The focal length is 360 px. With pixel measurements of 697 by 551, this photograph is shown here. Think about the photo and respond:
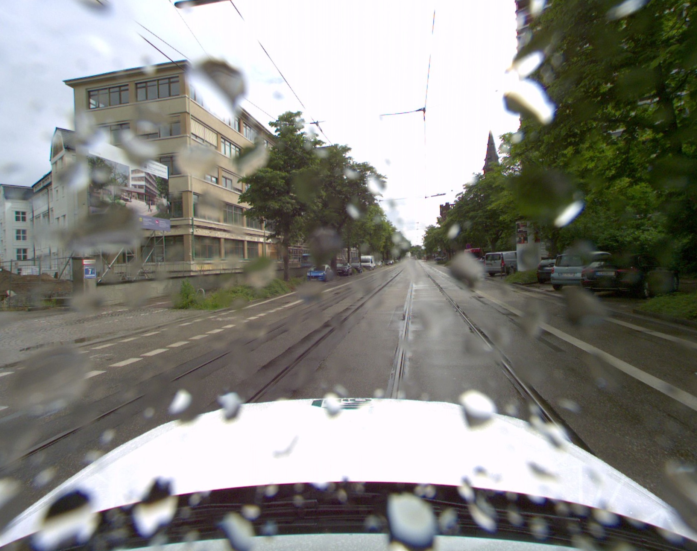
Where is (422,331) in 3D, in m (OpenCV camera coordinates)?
(1.50, 1.12, 7.61)

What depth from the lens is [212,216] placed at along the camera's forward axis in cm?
3905

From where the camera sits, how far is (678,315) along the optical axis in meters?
8.09

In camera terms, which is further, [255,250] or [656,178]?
[255,250]

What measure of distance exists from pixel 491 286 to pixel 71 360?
18.0 meters

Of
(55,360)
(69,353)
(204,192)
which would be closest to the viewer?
(55,360)

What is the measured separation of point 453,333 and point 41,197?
88.9 m

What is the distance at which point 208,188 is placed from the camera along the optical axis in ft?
124

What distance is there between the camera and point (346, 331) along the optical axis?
808cm

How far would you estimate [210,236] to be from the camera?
3816 cm

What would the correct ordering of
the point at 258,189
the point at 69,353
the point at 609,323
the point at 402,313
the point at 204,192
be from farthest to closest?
the point at 204,192, the point at 258,189, the point at 402,313, the point at 609,323, the point at 69,353

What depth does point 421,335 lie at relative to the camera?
7.37m

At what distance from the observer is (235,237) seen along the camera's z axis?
43.6m

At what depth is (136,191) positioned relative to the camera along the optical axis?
16847mm

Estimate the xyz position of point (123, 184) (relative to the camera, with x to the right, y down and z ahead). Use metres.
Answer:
(-10.22, -4.06, 15.99)

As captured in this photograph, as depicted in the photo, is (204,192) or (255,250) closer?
(204,192)

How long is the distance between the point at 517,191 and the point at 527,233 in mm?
2915

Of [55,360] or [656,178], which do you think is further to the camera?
[656,178]

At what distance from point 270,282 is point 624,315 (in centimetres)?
1493

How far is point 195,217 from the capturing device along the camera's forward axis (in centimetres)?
3586

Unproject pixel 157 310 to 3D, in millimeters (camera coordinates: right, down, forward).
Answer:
(-7293, 1291, 13695)

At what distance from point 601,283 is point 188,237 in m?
33.0

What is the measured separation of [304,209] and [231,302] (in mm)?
9313
